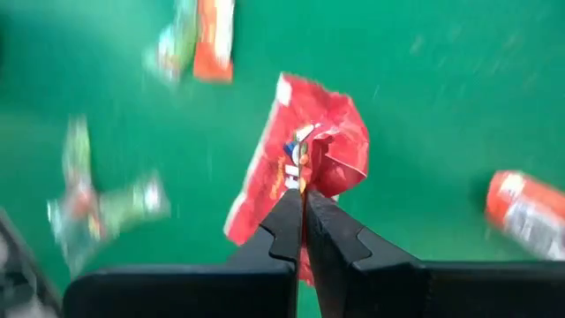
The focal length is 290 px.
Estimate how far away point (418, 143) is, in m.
0.19
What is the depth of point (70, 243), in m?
0.30
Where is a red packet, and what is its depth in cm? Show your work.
Position in the image: (524, 202)
Edge pixels: (517, 241), (545, 185)
Apparent size = sqrt((545 - 517)^2 + (241 - 185)^2) = 63 px
Actual size ≈ 3.5 cm
Distance from the camera = focal length * actual size / apparent size = 290 * 3.5 / 63 = 16.1 cm
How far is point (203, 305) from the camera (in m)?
0.04
